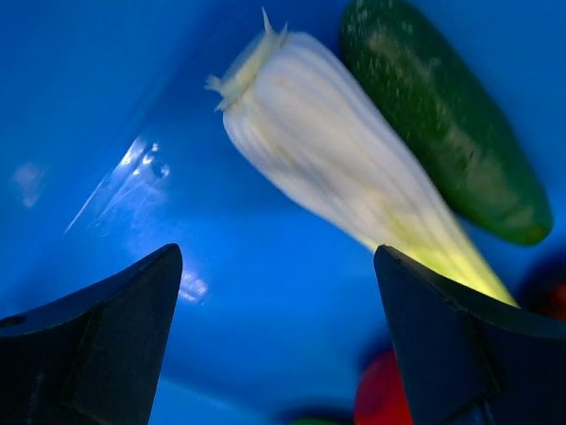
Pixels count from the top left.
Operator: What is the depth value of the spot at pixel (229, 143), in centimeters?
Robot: 18.2 cm.
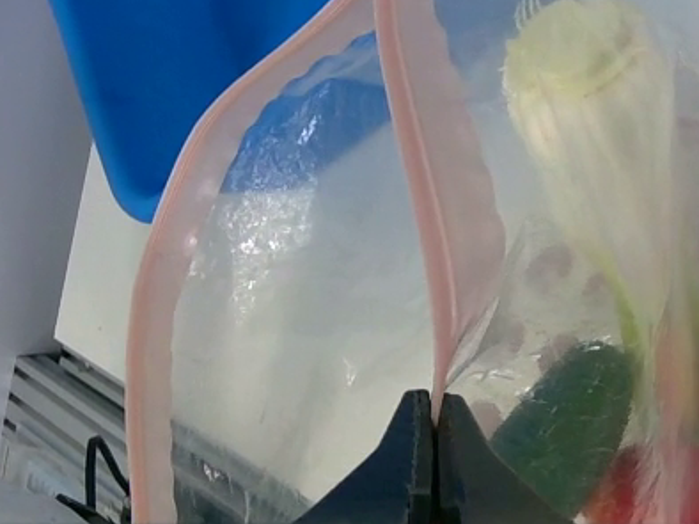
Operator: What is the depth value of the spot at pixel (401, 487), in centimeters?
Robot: 9.0 cm.
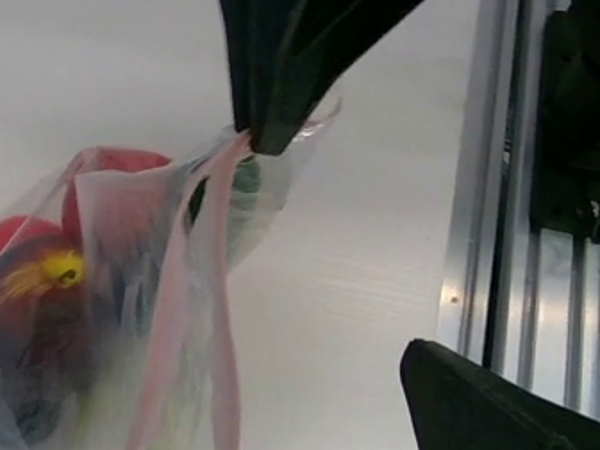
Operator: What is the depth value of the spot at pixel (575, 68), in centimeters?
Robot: 51.0 cm.
